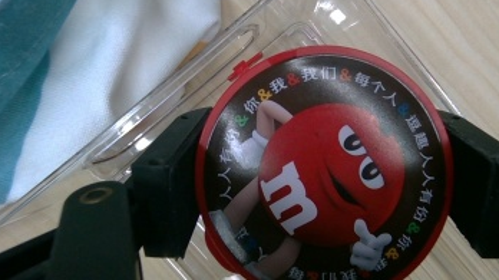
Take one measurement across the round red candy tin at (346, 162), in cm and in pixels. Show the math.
Actual span ≈ 6.2 cm
Edge pixels: (197, 162), (450, 162)
Span in pixels = 450 − 197 = 253 px
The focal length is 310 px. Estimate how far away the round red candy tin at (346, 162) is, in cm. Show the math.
Depth = focal length × actual span ÷ span in pixels = 310 × 6.2 ÷ 253 = 7.6 cm
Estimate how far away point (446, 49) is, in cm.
19.6
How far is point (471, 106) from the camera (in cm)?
19.6
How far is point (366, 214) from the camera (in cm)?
7.4
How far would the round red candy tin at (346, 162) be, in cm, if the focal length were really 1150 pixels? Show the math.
Depth = focal length × actual span ÷ span in pixels = 1150 × 6.2 ÷ 253 = 28.2 cm
